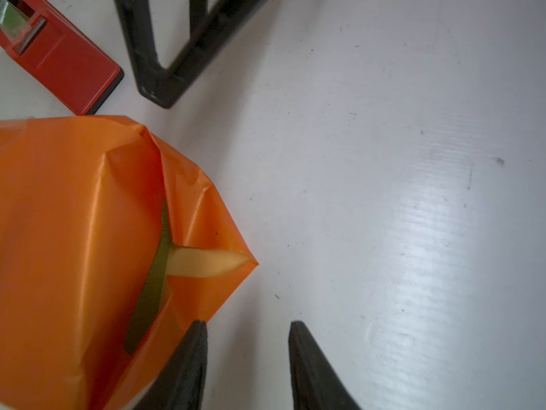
(1) How far does the arm still need to advance before the fingertips are even with the paper near (28, 231) in centimetres? Digits only.
Solution: 4.1
(2) The paper near (28, 231): left or right of the hand?
Solution: left
(3) Teleop question: on the wrist feed, do I drive up or down to aim at the paper near (28, 231)?
Solution: up
